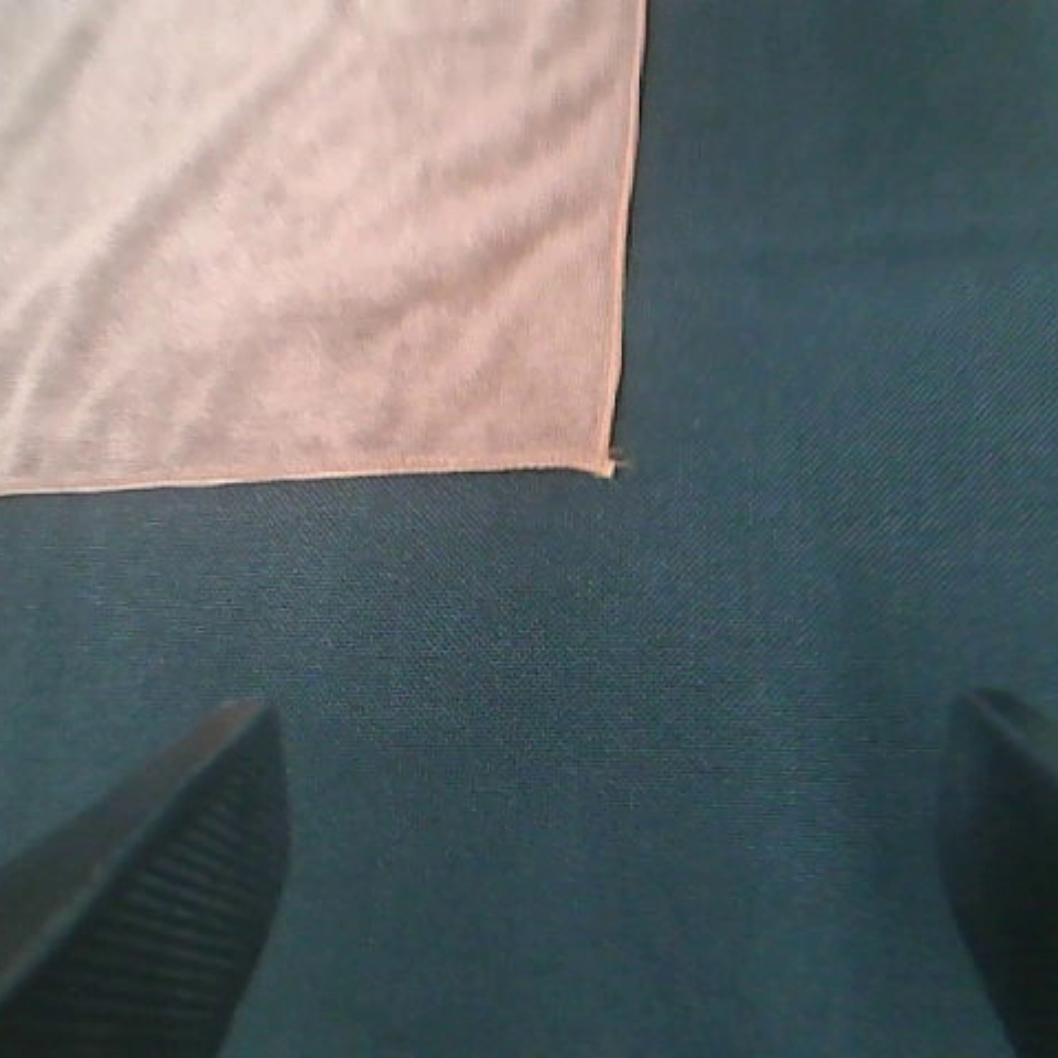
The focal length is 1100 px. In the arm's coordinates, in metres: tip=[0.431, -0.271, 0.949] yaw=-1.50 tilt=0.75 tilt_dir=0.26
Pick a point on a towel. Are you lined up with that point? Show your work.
Towel: at (223, 241)
Where the gripper would land, going straight down: (708, 864)
Error right in the image ≈ -0.176 m
Error up in the image ≈ 0.224 m
Image right, in the arm's axes = (cos(yaw), sin(yaw)) = (cos(-1.50), sin(-1.50)) = (0.071, -0.997)
Image up, in the arm's axes = (-sin(yaw), cos(yaw)) = (0.997, 0.071)
Move = error right × image right + error up × image up = -0.176 × (0.071, -0.997) + 0.224 × (0.997, 0.071) = (0.211, 0.191) m
New position = tip + move = (0.431, -0.271) + (0.211, 0.191) = (0.642, -0.080) m
Distance to move = √(0.211² + 0.191²) = 0.285 m
Lined up (within 0.02 m)? 0.285 ≥ 0.02, so no
